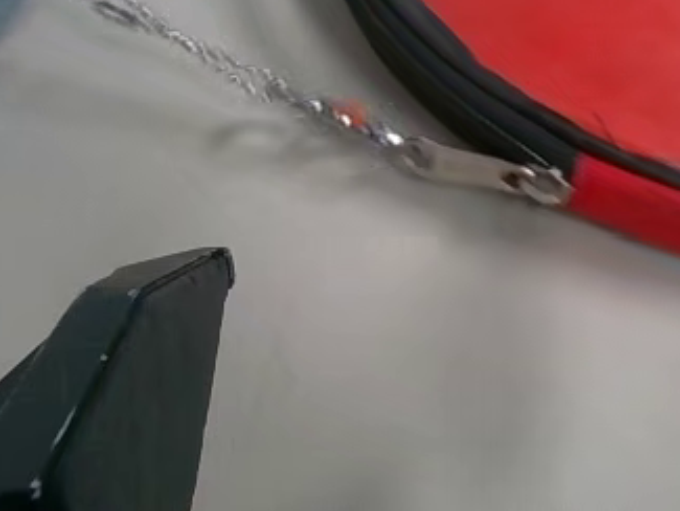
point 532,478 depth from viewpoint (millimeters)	143
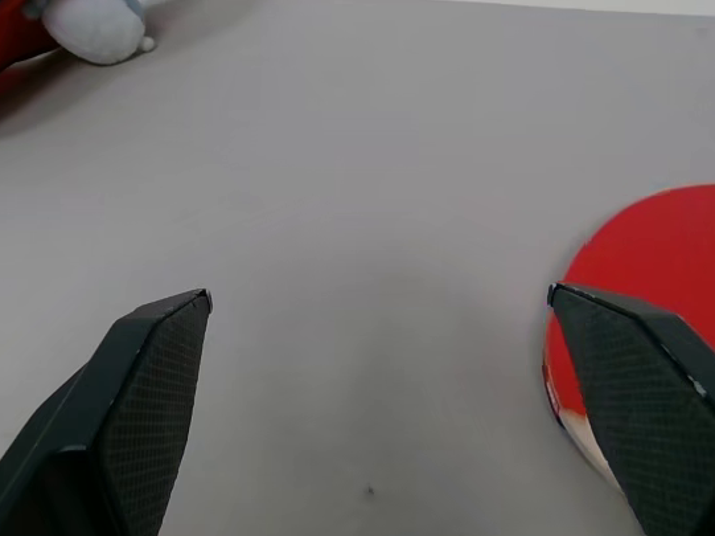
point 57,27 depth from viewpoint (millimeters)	361
